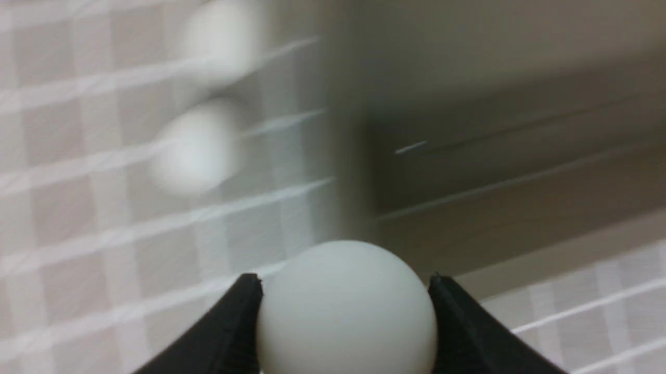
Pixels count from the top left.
<question>What's the z-distance of pixel <401, 306> from the camera? (in inches)</question>
<answer>about 3.9 inches</answer>
<question>What's the z-distance of pixel <646, 289> from the camera? (in inches)</question>
<answer>about 12.1 inches</answer>
<question>What's the z-distance of pixel <105, 294> from the camera? (in inches)</question>
<answer>about 9.8 inches</answer>
<question>What's the z-distance of pixel <325, 353> from the camera? (in inches)</question>
<answer>about 3.7 inches</answer>
<question>What's the z-distance of pixel <648, 16> from the camera? (in inches)</question>
<answer>about 11.8 inches</answer>
<question>What's the z-distance of pixel <177, 236> from the camera? (in inches)</question>
<answer>about 10.1 inches</answer>
<question>How far is pixel <616, 352> from where the picture was taken? (in inches)</question>
<answer>about 11.9 inches</answer>
